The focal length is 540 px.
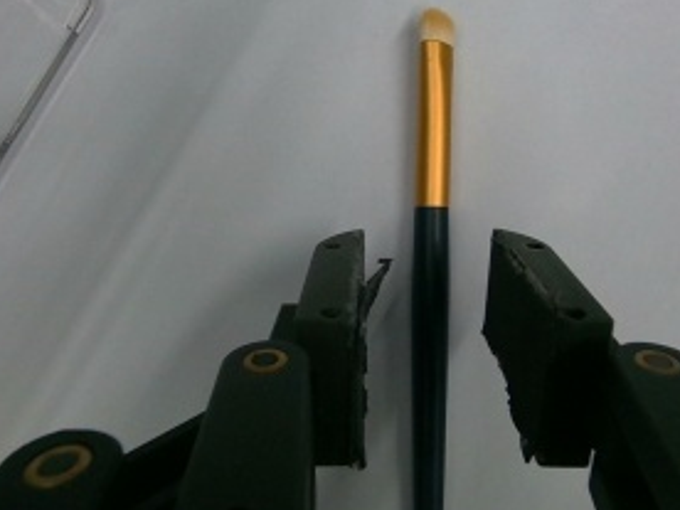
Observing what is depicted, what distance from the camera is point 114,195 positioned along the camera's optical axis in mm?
125

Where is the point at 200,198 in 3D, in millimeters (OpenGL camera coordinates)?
(-31, 13, -125)

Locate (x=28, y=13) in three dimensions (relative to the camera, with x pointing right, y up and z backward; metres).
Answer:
(-0.069, 0.053, -0.122)

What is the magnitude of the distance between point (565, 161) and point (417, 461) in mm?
78

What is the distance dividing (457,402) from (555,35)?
9.1 cm

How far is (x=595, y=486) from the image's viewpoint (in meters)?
0.07

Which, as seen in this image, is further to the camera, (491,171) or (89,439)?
(491,171)

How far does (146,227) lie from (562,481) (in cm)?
11.4

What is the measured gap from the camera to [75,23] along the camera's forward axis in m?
0.12

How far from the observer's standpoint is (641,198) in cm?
12.4

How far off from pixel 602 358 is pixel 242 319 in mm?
80

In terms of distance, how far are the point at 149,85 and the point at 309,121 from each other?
0.122 feet

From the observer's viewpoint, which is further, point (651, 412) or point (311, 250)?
point (311, 250)

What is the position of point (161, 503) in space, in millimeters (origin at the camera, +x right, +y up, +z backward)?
(-20, -28, -63)

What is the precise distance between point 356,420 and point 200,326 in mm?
56

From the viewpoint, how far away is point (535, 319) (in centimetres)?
7.7

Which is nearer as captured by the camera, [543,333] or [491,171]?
[543,333]

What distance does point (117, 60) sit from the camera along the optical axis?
0.12 metres

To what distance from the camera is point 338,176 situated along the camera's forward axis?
0.12 meters

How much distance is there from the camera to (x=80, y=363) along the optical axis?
126 millimetres

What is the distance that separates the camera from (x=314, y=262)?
8.9cm
